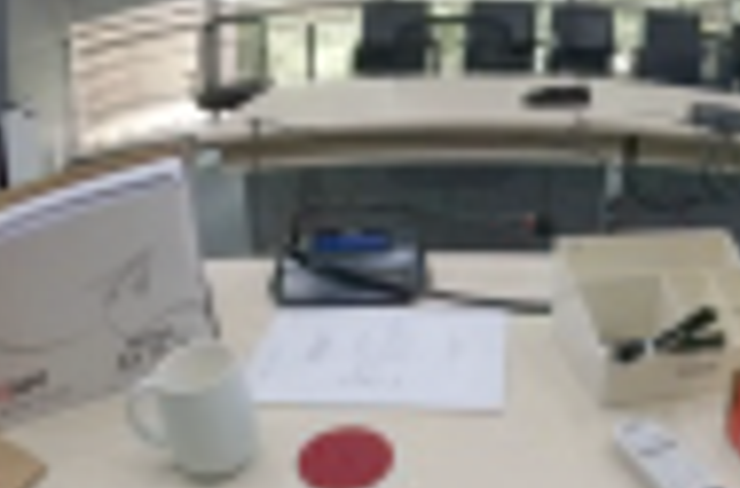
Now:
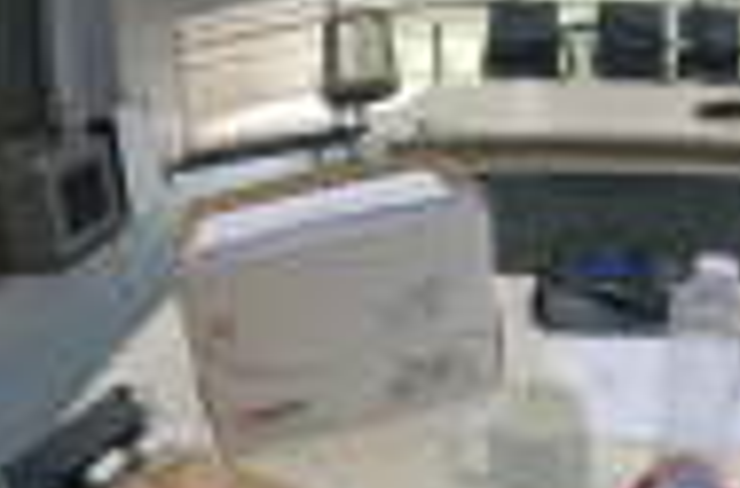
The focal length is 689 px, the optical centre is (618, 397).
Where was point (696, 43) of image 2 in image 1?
[567, 40]
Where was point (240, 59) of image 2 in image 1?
[124, 64]
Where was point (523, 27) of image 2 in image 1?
[392, 26]
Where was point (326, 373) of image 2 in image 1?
[60, 347]
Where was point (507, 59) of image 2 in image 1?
[376, 57]
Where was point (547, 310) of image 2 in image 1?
[283, 287]
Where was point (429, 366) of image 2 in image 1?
[144, 339]
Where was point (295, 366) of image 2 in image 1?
[35, 340]
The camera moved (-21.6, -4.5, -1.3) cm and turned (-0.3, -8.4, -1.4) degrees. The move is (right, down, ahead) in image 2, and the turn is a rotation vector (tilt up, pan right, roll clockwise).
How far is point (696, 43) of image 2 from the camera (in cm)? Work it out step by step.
Match in image 1: (567, 40)
Lens distortion: too large to triangulate
Depth: about 465.1 cm
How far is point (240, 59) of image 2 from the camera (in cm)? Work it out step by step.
Match in image 1: (124, 64)
Lens distortion: too large to triangulate
Depth: about 417.7 cm
